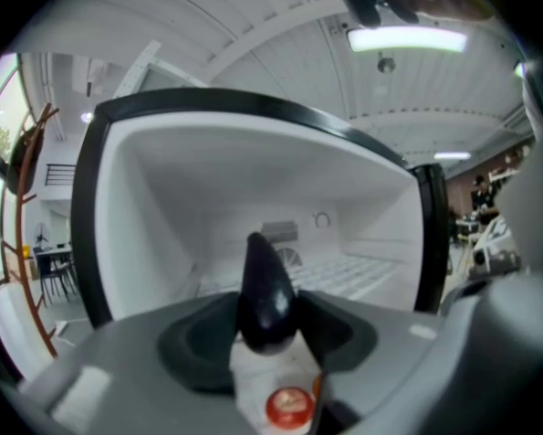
**Question:** Measure the straight-line distance from the eggplant at column 264, row 296 to the point at column 267, row 308. Give it in mm. Tell me briefly.
**Answer:** Straight line: 8 mm.

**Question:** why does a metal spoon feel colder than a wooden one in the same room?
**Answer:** metal conducts heat away from your hand faster than wood does, so it feels colder even at the same temperature.

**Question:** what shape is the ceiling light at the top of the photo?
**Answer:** a long rectangle

**Question:** Which object has the greater depth, the point at column 161, row 144 or the eggplant at column 264, row 296? Tell me briefly.
**Answer:** Probably the eggplant at column 264, row 296.

**Question:** Of the point at column 174, row 240 and the point at column 224, row 323, which lies nearer to the camera? Tell me briefly.
**Answer:** Should be the point at column 224, row 323.

**Question:** What depth does the camera see the point at column 173, row 128 at (mm)? Tell me briefly.
**Answer:** Approximately 56 mm.

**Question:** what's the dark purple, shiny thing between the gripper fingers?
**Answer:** an eggplant

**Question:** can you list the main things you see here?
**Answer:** there's an open white compartment with a dark rim, a gripper holding a dark purple eggplant, ceiling lights, a chair and a cluttered area off to the right.

